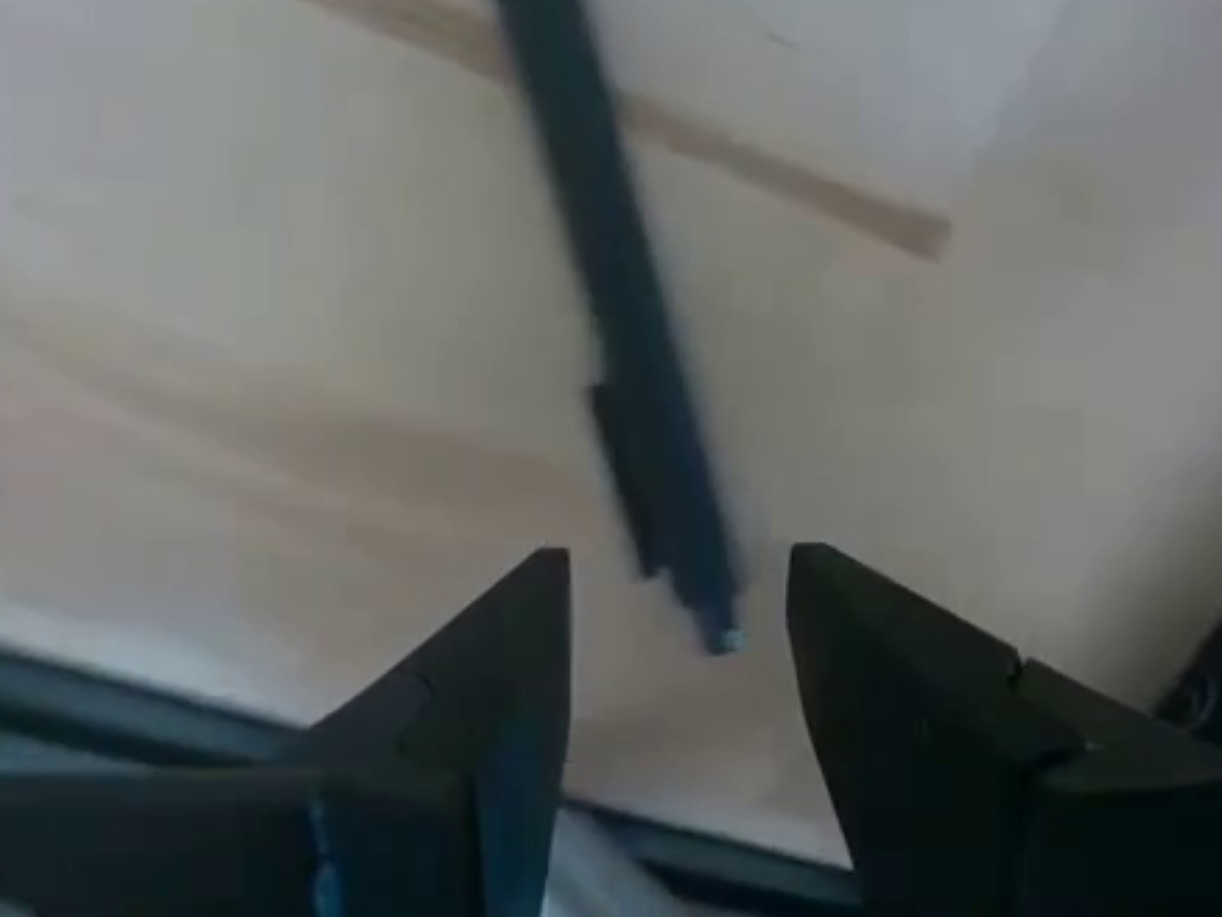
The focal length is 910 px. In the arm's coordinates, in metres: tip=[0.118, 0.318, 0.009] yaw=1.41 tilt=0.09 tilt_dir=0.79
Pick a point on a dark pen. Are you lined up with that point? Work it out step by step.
Dark pen: pixel (608, 334)
Where the gripper would land: (660, 496)
Error right in the image ≈ -0.007 m
Error up in the image ≈ 0.023 m
Image right, in the arm's axes = (cos(yaw), sin(yaw)) = (cos(1.41), sin(1.41)) = (0.160, 0.987)
Image up, in the arm's axes = (-sin(yaw), cos(yaw)) = (-0.987, 0.160)
Move = error right × image right + error up × image up = -0.007 × (0.160, 0.987) + 0.023 × (-0.987, 0.160) = (-0.024, -0.003) m
Goal = tip + move = (0.118, 0.318) + (-0.024, -0.003) = (0.094, 0.315) m
Length of the move = √((-0.024)² + (-0.003)²) = 0.024 m
Lined up (within 0.02 m)? 0.024 ≥ 0.02, so no
